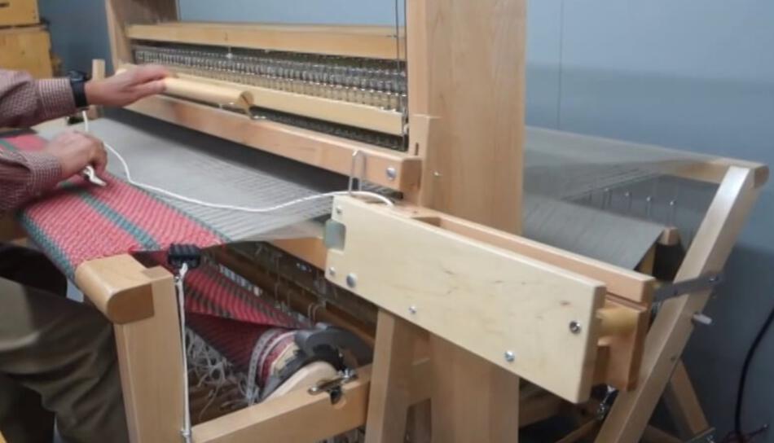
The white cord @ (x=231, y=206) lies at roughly 1.92 m from the camera.
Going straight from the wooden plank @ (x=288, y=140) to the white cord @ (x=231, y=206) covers 0.17 m.
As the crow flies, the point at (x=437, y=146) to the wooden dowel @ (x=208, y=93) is 0.59 m.
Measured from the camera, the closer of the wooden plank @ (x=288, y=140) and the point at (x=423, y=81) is the point at (x=423, y=81).
